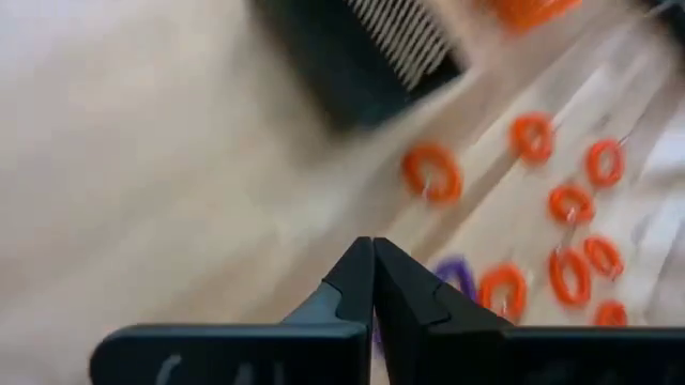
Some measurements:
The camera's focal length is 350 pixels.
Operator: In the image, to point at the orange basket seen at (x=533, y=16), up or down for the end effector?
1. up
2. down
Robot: 1.
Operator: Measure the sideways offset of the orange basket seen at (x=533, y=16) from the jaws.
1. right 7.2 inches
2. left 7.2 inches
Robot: 1.
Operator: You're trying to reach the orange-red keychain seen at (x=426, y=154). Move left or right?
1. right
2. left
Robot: 1.
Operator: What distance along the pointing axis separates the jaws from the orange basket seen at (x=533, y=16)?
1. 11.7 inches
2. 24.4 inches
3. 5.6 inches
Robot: 1.
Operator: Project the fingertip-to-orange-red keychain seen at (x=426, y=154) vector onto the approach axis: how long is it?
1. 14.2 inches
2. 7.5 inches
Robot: 2.
